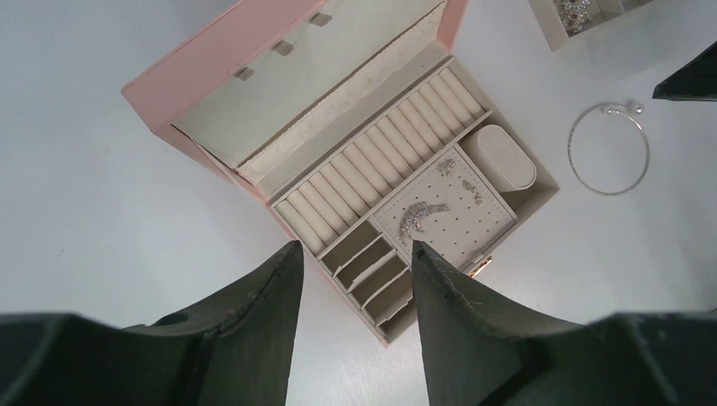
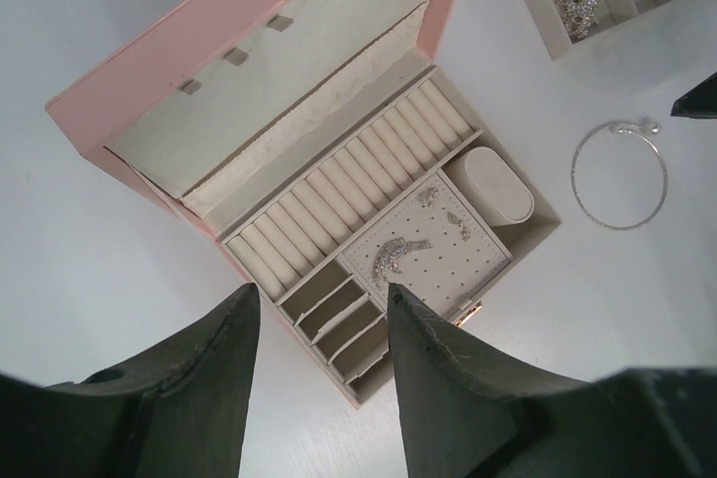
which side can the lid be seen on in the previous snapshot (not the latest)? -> Right.
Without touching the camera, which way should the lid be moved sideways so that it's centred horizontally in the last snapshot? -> Left.
